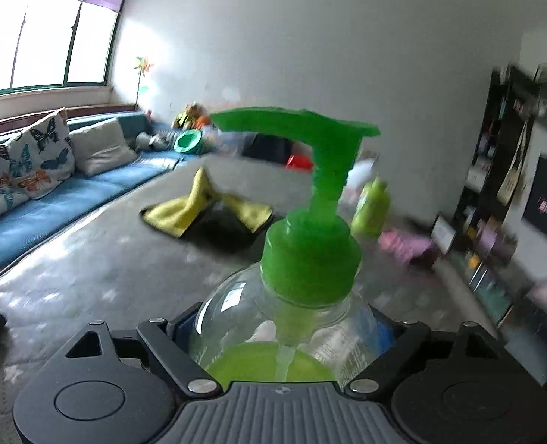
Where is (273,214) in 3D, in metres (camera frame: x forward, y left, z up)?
(0.556, 0.000, 0.014)

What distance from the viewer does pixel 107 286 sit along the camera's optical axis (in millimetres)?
266

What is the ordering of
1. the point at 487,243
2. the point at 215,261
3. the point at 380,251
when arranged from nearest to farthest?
1. the point at 215,261
2. the point at 380,251
3. the point at 487,243

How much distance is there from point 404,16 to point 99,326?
10.336 ft

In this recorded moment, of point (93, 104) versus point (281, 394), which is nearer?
point (281, 394)

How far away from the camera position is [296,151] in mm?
2566

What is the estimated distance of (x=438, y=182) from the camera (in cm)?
253.2

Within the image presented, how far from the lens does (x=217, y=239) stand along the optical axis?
1.374 ft

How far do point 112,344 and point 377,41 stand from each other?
2.932 m

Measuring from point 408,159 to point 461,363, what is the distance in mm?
2845

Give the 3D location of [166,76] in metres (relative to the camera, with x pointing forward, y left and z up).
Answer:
(2.511, 1.137, 1.547)

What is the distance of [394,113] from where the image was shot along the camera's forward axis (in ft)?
7.814

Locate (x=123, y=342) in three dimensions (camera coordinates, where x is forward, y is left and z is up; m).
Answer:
(0.081, 0.053, -0.041)

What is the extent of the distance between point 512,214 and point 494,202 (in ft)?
0.906

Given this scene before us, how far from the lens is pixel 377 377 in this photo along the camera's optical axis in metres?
0.060

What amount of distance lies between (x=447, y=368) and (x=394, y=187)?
2848mm

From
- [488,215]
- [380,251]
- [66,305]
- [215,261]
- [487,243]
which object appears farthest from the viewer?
[488,215]

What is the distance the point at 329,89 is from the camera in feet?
7.828

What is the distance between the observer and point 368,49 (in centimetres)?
219.6

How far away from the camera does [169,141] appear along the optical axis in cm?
243.9

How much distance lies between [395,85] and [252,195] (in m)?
2.404

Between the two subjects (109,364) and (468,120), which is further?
(468,120)

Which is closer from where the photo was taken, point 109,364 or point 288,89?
point 109,364
